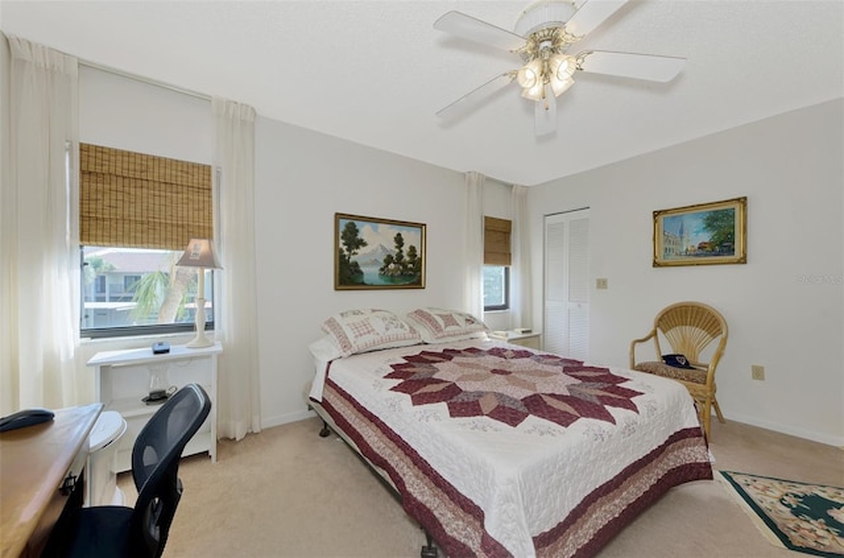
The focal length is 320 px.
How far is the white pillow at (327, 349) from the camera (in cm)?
265.2
